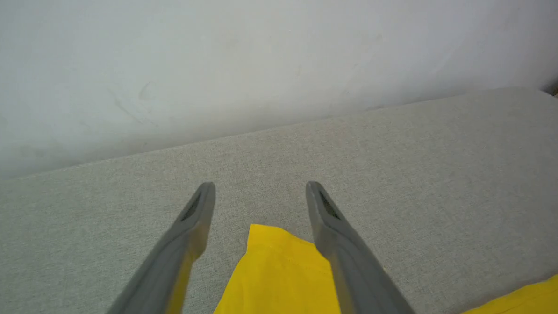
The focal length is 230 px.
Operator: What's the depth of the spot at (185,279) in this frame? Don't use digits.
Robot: three inches
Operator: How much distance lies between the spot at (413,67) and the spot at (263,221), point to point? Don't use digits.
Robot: seventeen inches
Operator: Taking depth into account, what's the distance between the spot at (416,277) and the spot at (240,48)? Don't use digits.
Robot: thirteen inches
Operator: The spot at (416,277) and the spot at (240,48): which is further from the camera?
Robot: the spot at (240,48)
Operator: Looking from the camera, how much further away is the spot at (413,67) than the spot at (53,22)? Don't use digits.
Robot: nine inches
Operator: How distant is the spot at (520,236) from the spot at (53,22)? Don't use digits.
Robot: twenty-two inches
